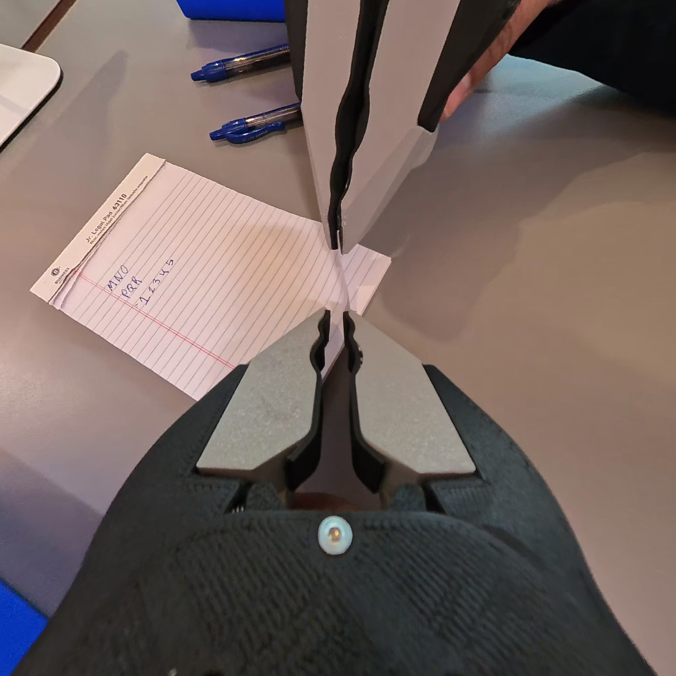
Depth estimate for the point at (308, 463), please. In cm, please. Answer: 7.3 cm
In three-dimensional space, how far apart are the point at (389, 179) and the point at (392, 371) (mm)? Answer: 83 mm
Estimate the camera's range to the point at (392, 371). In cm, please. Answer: 9.3 cm
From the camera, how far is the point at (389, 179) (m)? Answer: 0.120 m
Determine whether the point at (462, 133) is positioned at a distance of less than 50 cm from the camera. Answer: yes
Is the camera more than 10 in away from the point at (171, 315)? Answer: no
